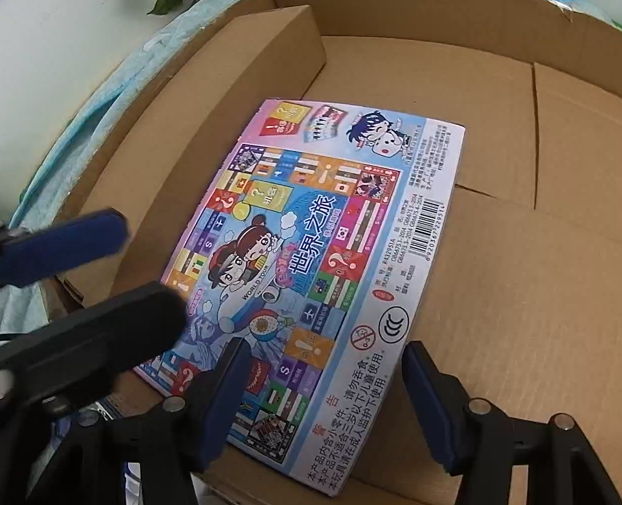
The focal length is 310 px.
Determine whether the surface at 298,353 or the surface at 202,73 is closer to the camera.
surface at 298,353
Order the surface at 324,129 and the surface at 388,198 by distance to the camera: which is closest?
surface at 388,198
From the viewpoint of this shot, is the surface at 561,173 under 3 in away? Answer yes or no.
no
What depth would a depth sensor at the camera report for the surface at 222,56, in inches? Roughly is fine. Number only.
8
depth of the surface at 534,118
Measure in inches. Roughly is fine. Number only.
7
I want to know how far the surface at 561,173 is from the surface at 222,56. Measure in inches. Roughly is fine. Number only.
11
